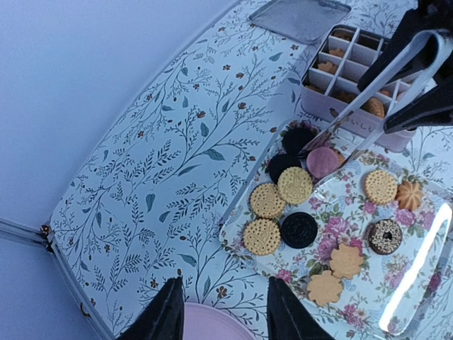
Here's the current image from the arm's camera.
(1) 0.9 inches of clearance, enough for the unpacked cookies near 295,185?
Solution: nope
(2) Could you estimate how far the tray near 417,234 is from the camera? A rough figure will do. Say it as you would aloud.
Solution: nine inches
(3) i need the depth for the unpacked cookies near 295,185
A rough figure will do. Say it as you would aloud.
Solution: twelve inches
(4) Let me check the distance from the unpacked cookies near 295,185 to the flowered worktop near 163,163. A rough figure will do. Say it as you would aloud.
Solution: nine inches
